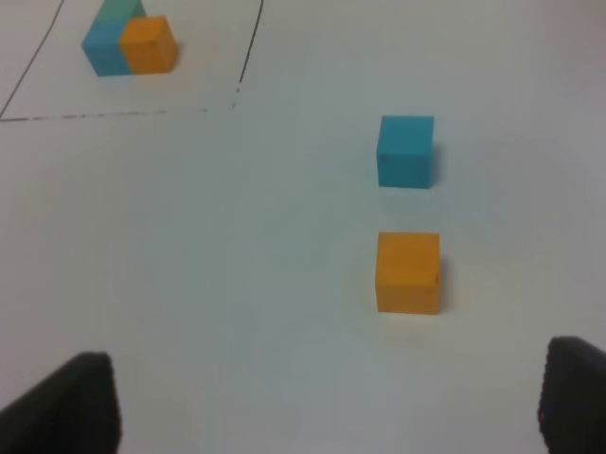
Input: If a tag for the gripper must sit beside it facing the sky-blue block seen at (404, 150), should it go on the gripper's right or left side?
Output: right
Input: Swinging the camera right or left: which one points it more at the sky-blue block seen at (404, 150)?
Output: right
